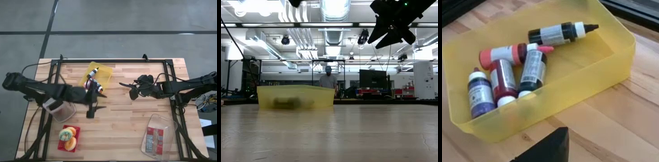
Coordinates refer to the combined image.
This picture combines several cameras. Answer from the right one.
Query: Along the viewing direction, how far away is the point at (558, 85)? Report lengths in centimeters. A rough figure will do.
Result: 33 cm
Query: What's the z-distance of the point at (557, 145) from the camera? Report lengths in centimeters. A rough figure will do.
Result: 8 cm
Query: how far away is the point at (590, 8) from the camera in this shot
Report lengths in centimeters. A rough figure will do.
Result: 45 cm
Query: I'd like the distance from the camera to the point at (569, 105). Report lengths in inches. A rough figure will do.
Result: 14 in
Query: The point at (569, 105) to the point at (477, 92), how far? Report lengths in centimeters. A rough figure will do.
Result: 13 cm
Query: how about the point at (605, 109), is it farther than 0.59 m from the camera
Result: No
